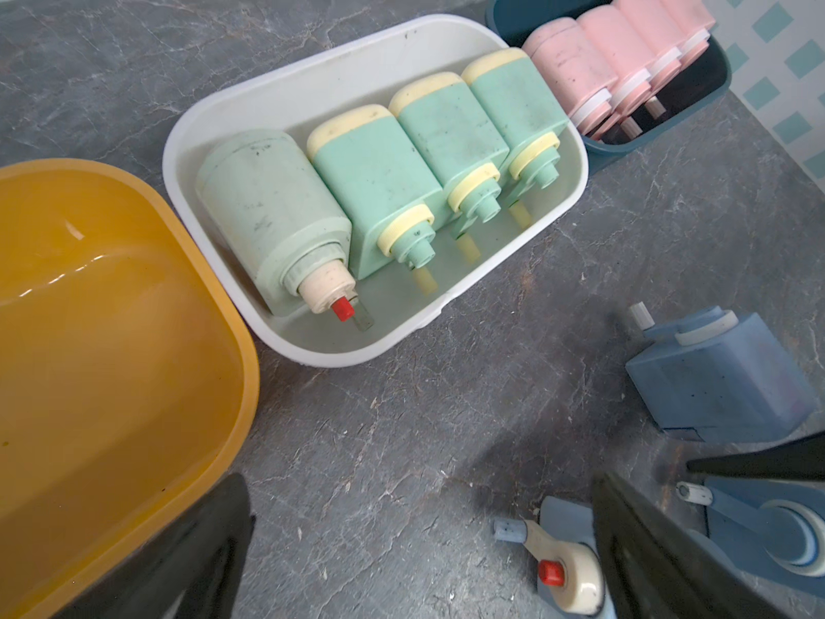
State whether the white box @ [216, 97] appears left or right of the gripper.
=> Left for the white box @ [216, 97].
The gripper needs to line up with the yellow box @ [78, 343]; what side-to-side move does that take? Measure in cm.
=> Roughly 19.0 centimeters left for the yellow box @ [78, 343].
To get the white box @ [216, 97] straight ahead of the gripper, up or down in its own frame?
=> In the gripper's own frame, pointing straight at the white box @ [216, 97] requires the gripper to move up.
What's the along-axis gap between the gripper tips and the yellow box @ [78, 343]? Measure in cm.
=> That'd be 10.0 centimeters.
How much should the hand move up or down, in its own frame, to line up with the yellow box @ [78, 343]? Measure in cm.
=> For the arm to point straight at the yellow box @ [78, 343], its up/down shift in the gripper frame is 2.0 centimeters down.
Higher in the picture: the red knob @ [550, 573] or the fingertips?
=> The fingertips are higher in the picture.
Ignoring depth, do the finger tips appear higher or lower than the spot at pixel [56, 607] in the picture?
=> The finger tips are higher in the picture.
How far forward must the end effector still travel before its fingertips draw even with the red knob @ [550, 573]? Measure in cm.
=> I'd say 2.7 centimeters.
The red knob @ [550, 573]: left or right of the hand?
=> Right, no doubt.
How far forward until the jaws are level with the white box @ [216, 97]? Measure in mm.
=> 157 millimeters forward.
